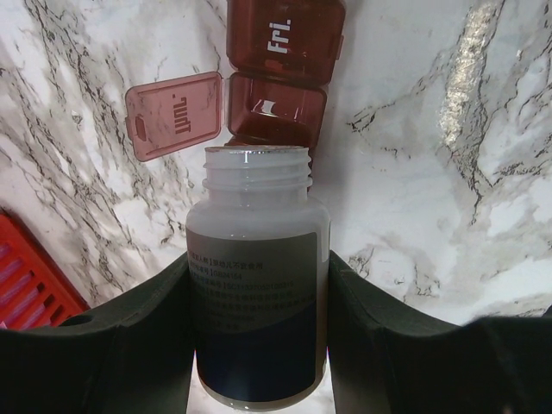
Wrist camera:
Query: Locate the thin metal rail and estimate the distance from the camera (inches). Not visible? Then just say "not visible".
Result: not visible
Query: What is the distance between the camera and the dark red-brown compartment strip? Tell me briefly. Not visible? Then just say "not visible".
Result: Approximately 5 in.
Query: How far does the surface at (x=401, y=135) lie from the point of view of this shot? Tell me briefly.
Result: 6 in or so.
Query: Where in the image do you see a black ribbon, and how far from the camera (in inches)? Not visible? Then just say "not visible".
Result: not visible
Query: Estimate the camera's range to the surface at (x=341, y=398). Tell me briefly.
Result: 3 in, roughly.
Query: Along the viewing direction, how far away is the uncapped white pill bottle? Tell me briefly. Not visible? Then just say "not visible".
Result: Somewhere near 4 in.
